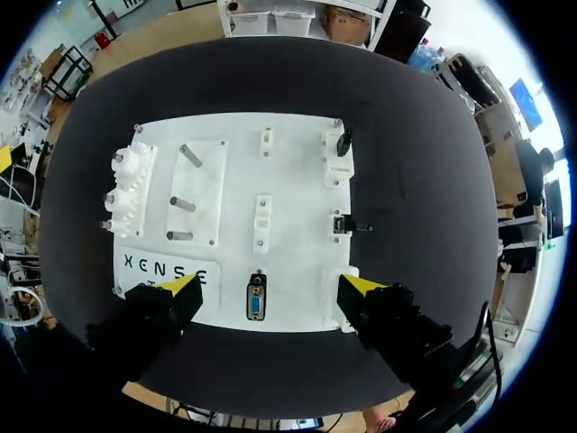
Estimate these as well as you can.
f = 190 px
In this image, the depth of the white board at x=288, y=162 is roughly 20.3 cm.
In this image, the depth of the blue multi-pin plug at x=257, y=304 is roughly 13.8 cm.
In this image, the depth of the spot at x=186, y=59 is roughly 23.8 cm.
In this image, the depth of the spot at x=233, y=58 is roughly 23.8 cm.
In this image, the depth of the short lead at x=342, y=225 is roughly 17.1 cm.
